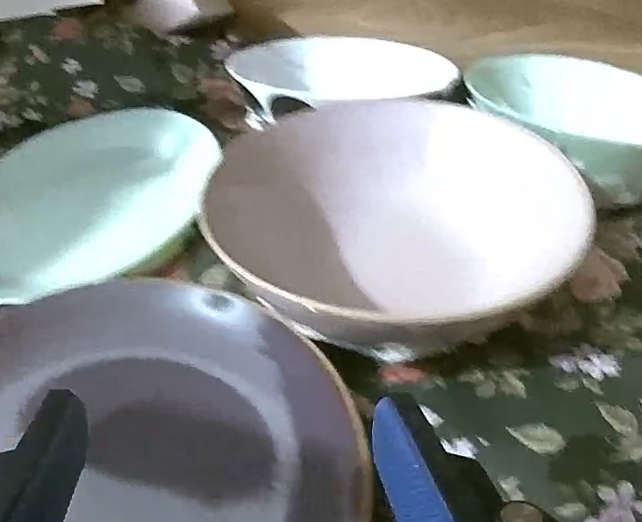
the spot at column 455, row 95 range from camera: 31.9 centimetres
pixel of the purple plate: column 150, row 513
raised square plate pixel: raised square plate not visible
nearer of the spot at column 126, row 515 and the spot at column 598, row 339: the spot at column 126, row 515
